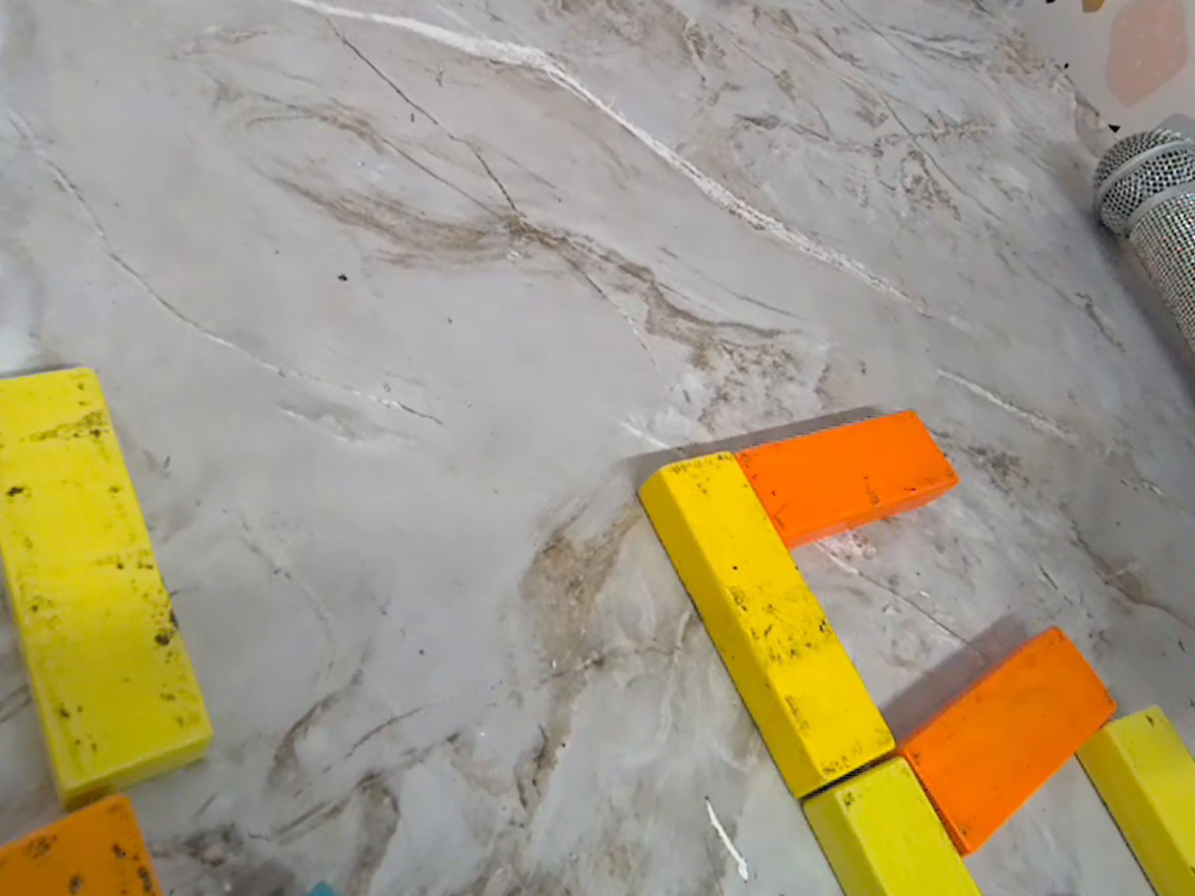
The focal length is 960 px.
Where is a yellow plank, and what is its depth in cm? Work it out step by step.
Position in the image: (92, 608)
Edges: (33, 374), (140, 779)
Span in the image = √((140 − 33)² + (779 − 374)²) = 419 px
Physical span ≈ 9.0 cm
Depth = focal length × physical span ÷ span in the image = 960 × 9.0 ÷ 419 = 20.6 cm
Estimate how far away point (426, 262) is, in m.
0.310
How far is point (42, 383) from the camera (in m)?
0.222
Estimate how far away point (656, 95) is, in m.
0.415
